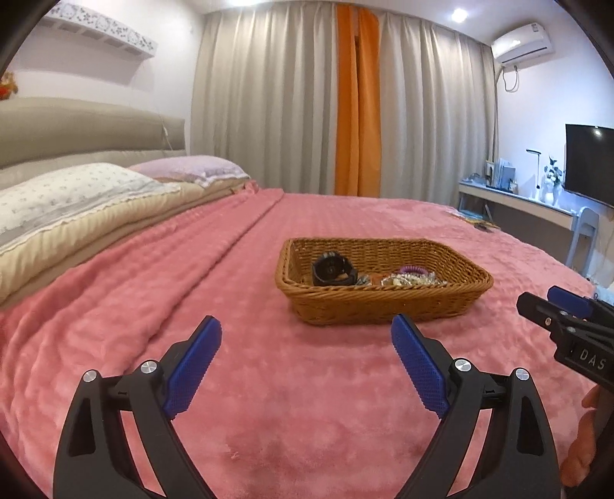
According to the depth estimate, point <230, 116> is 1.84 meters from the camera.
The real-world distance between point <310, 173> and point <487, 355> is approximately 1.97 meters.
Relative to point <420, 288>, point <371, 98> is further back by 1.50 meters.
